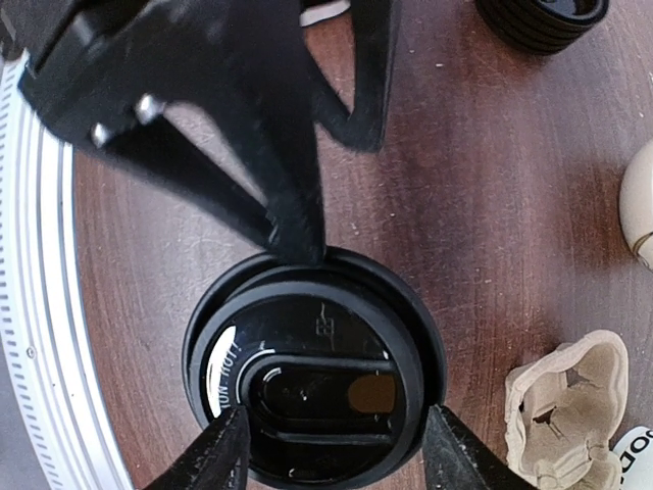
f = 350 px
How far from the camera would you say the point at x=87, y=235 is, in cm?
The camera is 21.9cm from the point at x=87, y=235.
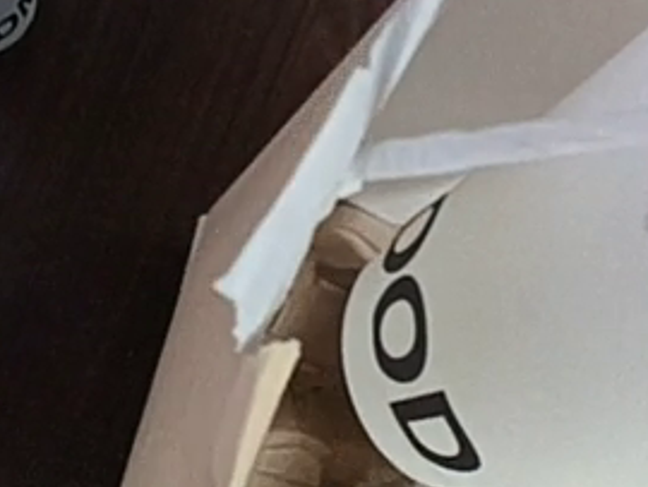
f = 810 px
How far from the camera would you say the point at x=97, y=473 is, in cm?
The camera is 37.9cm from the point at x=97, y=473.
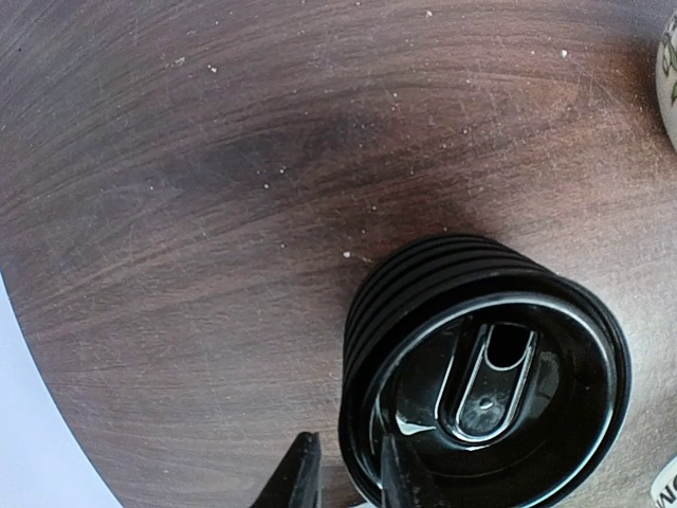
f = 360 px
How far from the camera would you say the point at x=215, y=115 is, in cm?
The camera is 15.0cm from the point at x=215, y=115.
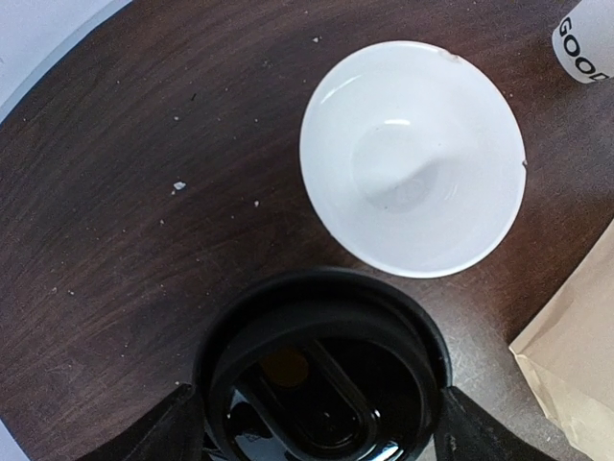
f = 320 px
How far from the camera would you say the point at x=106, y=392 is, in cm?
The camera is 20.7cm from the point at x=106, y=392.
